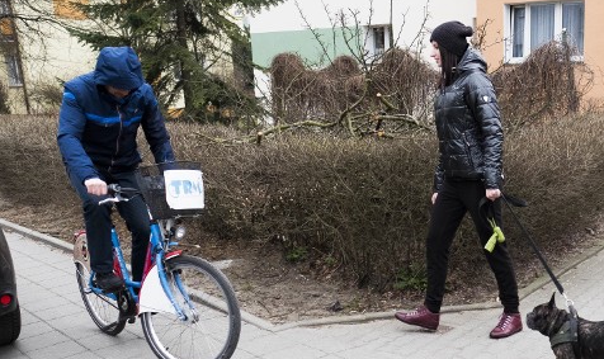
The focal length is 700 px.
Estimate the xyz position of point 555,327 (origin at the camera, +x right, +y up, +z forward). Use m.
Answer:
(1.37, -0.80, 3.77)

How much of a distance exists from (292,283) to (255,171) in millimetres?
994

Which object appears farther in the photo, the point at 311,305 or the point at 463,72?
the point at 311,305

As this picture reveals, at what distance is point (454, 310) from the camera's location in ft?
16.5

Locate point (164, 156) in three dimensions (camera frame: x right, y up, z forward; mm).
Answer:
(-878, 145, 4452)

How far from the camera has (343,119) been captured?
22.2 ft

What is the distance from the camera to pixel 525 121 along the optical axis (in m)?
7.38

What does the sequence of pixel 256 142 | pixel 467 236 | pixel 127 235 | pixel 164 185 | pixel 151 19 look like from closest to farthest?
pixel 164 185, pixel 467 236, pixel 256 142, pixel 127 235, pixel 151 19

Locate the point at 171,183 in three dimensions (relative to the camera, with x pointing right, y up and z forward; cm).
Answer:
(-73, -2, 391)

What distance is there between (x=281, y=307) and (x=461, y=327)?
137 cm

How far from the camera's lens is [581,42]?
54.2ft

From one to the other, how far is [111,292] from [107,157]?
0.87m

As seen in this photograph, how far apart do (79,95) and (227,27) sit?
11.1 metres

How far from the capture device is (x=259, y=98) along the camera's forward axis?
28.9 feet

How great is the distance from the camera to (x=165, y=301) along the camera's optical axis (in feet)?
13.4

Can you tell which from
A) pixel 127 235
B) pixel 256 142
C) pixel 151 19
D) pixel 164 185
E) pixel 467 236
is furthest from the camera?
pixel 151 19

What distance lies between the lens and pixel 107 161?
4.35m

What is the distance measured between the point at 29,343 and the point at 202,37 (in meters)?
11.1

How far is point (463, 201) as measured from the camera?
14.2ft

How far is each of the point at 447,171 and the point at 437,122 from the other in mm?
314

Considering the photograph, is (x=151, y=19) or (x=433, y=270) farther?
(x=151, y=19)

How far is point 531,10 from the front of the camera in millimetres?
17333

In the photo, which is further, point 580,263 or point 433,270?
point 580,263
